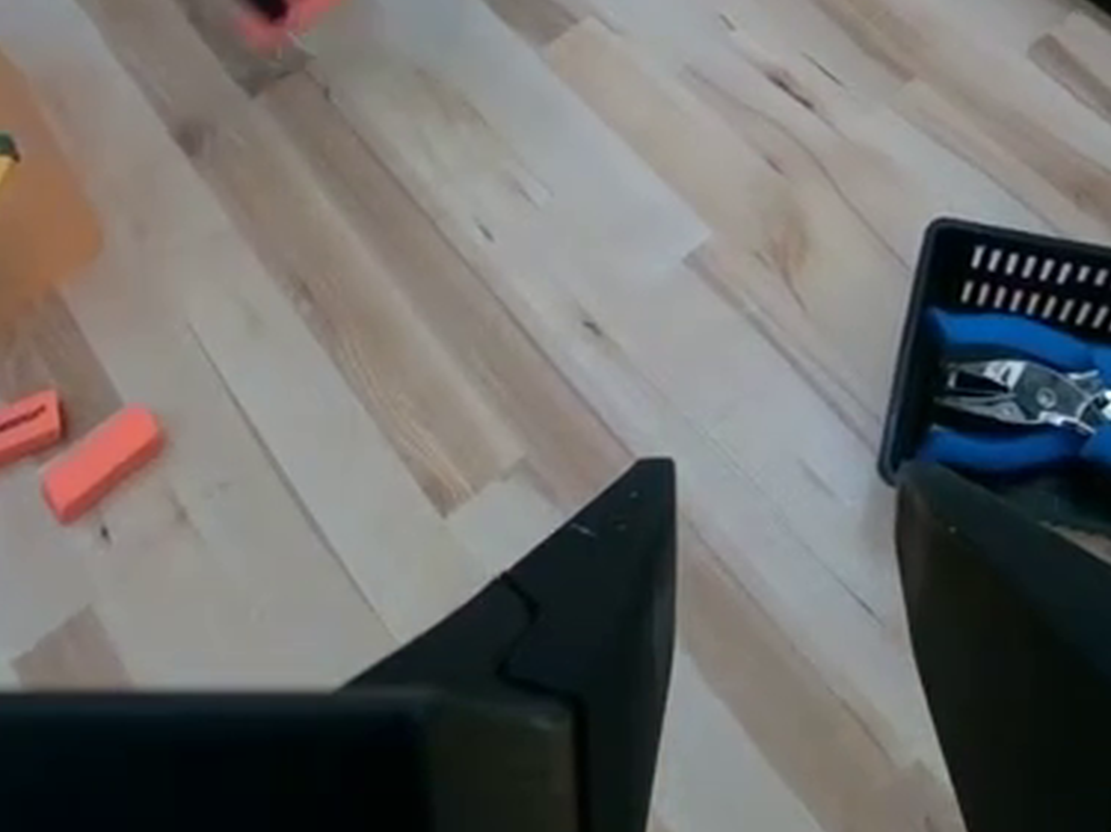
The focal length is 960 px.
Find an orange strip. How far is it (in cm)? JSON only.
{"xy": [119, 448], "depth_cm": 42.8}
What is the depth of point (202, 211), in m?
0.489
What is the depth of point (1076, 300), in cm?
37.8
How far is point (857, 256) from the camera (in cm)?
44.3
